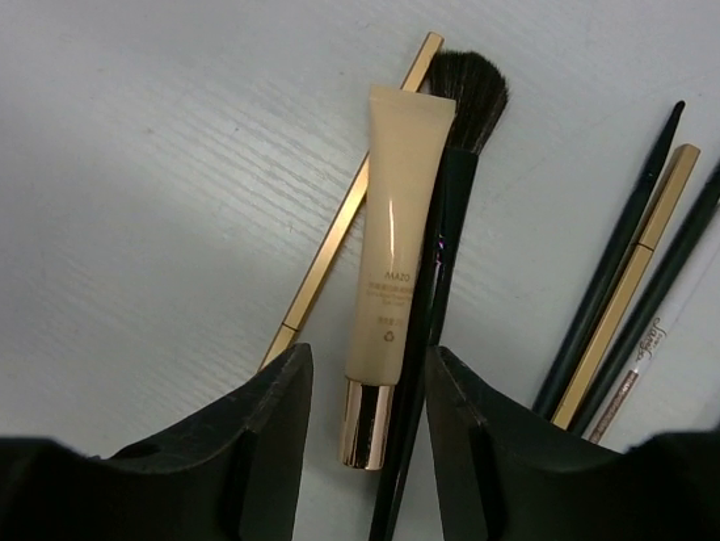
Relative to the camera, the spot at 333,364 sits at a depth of 18.1 cm.
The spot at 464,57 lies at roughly 17.6 cm from the camera.
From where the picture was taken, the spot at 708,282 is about 18.3 cm away.
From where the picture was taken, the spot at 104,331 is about 18.1 cm away.
